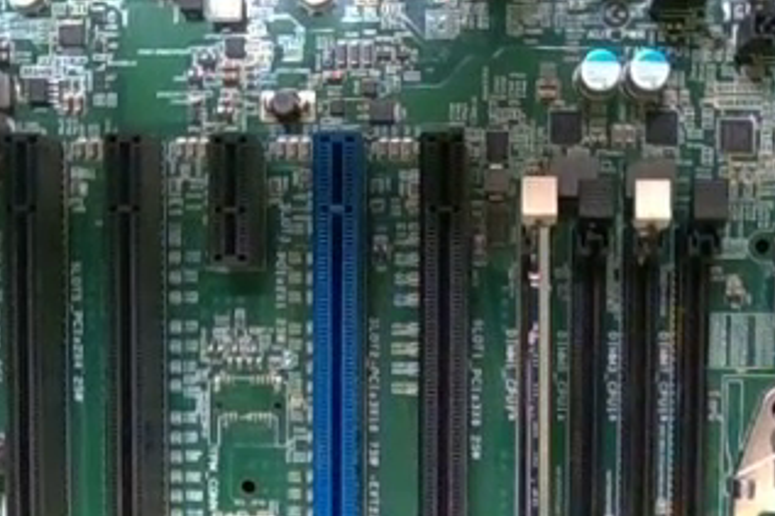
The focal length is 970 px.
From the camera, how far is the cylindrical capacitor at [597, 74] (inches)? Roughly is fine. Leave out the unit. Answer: 7
